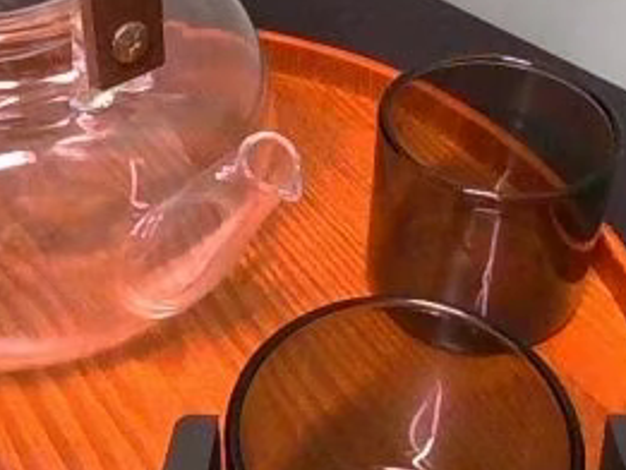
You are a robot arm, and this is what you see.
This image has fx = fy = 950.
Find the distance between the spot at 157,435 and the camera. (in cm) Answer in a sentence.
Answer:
The spot at 157,435 is at a depth of 24.7 cm.
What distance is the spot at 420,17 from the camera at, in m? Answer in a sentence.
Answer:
From the lens, the spot at 420,17 is about 0.432 m away.
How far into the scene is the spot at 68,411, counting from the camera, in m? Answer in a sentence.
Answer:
The camera is separated from the spot at 68,411 by 0.253 m.
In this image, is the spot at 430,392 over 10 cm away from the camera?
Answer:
yes
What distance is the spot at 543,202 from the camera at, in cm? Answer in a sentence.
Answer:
The spot at 543,202 is at a depth of 23.4 cm.
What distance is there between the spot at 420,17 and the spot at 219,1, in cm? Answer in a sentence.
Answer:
As the crow flies, the spot at 420,17 to the spot at 219,1 is 17.8 cm.
